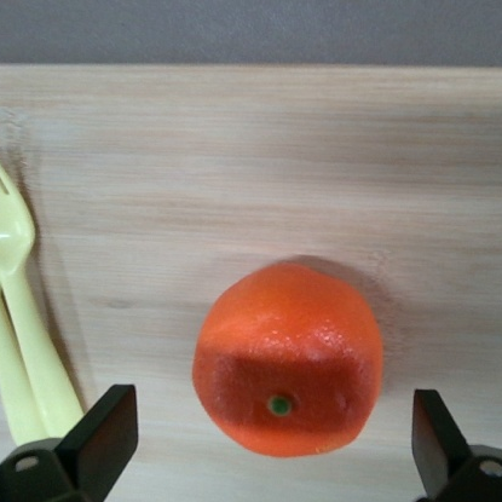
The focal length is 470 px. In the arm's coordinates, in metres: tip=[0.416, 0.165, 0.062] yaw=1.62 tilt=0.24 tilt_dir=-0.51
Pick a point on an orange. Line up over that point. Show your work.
Orange: at (289, 346)
Going straight down, the gripper lands at: (275, 414)
Gap right in the picture ≈ 0.005 m
Gap up in the picture ≈ 0.025 m
Picture right, in the arm's axes = (cos(yaw), sin(yaw)) = (cos(1.62), sin(1.62)) = (-0.049, 0.999)
Picture up, in the arm's axes = (-sin(yaw), cos(yaw)) = (-0.999, -0.049)
Move = gap right × picture right + gap up × picture up = 0.005 × (-0.049, 0.999) + 0.025 × (-0.999, -0.049) = (-0.025, 0.004) m
New position = tip + move = (0.416, 0.165) + (-0.025, 0.004) = (0.391, 0.169) m
Distance to move = √((-0.025)² + 0.004²) = 0.025 m
Lined up to begin with (within 0.02 m)? 0.025 ≥ 0.02, so no
